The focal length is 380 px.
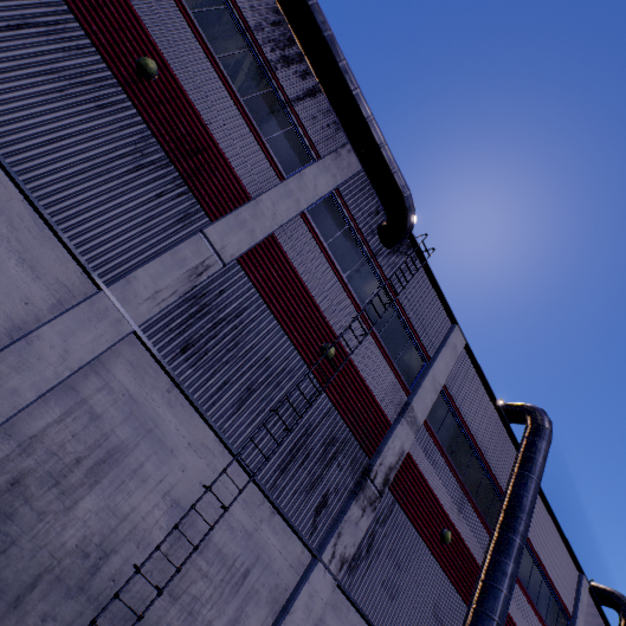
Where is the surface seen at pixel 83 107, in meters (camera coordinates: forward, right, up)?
(7.46, -4.59, 4.11)

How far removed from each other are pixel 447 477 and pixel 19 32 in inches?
653

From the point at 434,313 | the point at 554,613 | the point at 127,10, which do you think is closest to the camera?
the point at 127,10

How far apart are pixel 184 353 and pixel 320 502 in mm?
5324

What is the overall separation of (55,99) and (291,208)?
5600mm

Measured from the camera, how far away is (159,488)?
7.26 metres

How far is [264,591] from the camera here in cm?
837

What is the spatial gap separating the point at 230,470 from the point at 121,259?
5054 millimetres

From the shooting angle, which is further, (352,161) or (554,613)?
(554,613)

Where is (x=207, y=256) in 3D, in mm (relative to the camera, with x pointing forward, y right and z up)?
(8520, -2398, 1283)

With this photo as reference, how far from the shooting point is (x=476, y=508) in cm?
1459

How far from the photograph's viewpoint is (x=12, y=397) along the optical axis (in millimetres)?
5839

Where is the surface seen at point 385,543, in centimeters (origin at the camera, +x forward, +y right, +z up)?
(1110, 211, -679)

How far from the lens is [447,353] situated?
47.8 feet

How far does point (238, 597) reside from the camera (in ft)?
26.1

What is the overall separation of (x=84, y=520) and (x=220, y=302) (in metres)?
4.90

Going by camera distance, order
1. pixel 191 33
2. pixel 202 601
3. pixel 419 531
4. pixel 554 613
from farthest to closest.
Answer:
1. pixel 554 613
2. pixel 419 531
3. pixel 191 33
4. pixel 202 601

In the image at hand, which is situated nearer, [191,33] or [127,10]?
[127,10]

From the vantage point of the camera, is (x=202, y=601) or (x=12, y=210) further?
(x=202, y=601)

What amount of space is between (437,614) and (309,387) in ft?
29.3

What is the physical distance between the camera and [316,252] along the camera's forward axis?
36.4 feet

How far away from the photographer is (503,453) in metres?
16.7

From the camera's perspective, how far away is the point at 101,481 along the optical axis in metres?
6.63
